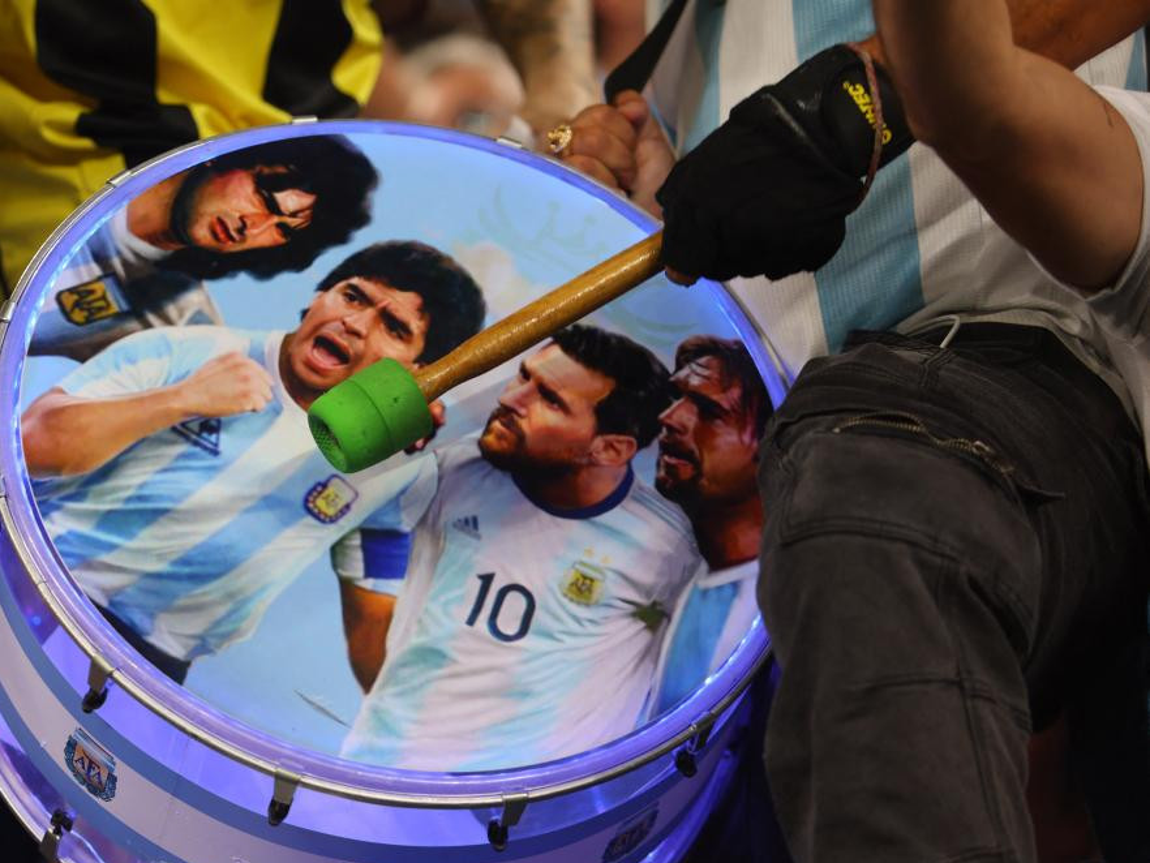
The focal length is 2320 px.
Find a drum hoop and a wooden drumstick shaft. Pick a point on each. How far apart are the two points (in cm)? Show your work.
Drum hoop: at (188, 703), depth ≈ 130.4 cm
Wooden drumstick shaft: at (541, 316), depth ≈ 136.4 cm
Gap across the image ≈ 30.1 cm
Depth gap = 136.4 − 130.4 = 6.0 cm
Distance = √(gap across the image² + depth gap²) = √(30.1² + 6.0²) = 30.7 cm
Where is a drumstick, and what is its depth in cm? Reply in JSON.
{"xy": [408, 395], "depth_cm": 132.8}
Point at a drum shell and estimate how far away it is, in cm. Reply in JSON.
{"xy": [335, 820], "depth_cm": 133.1}
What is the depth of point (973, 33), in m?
1.210
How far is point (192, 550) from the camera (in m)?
1.365
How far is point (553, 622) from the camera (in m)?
1.371
